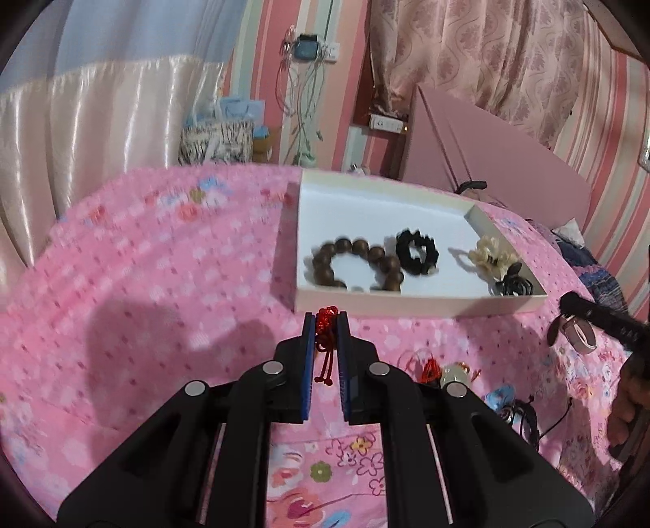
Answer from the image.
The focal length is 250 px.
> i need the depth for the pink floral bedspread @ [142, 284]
Somewhere near 18cm.
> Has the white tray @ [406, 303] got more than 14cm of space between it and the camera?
yes
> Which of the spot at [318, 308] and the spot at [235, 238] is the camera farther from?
The spot at [235, 238], I'd say.
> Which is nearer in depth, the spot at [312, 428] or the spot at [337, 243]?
The spot at [312, 428] is the nearer one.
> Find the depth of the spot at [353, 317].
I'd say 21cm.
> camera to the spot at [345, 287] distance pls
I'd say 22cm.
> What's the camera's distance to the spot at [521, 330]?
Somewhere near 22cm.
